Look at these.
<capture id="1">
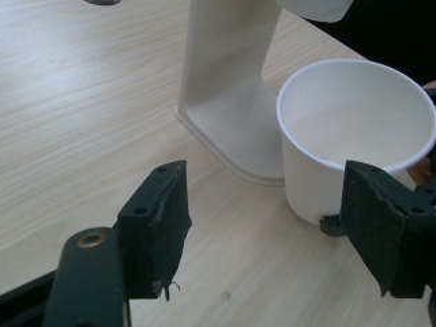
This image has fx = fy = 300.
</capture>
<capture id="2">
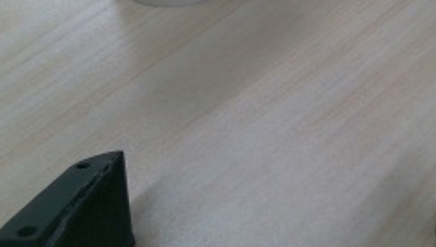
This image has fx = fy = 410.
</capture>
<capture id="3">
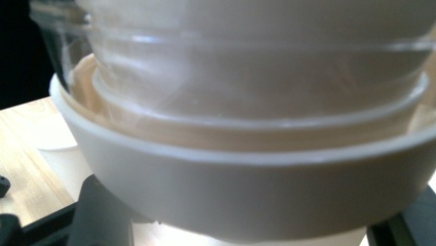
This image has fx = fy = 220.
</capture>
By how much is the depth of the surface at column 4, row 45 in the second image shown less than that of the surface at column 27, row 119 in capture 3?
277 millimeters.
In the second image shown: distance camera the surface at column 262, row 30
143 millimeters.
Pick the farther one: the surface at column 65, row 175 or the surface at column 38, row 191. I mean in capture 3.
The surface at column 38, row 191.
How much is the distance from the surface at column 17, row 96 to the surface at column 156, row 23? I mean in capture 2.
52 millimeters.
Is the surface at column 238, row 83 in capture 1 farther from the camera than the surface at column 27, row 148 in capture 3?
No.
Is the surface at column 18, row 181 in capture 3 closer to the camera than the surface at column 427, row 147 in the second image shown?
No.
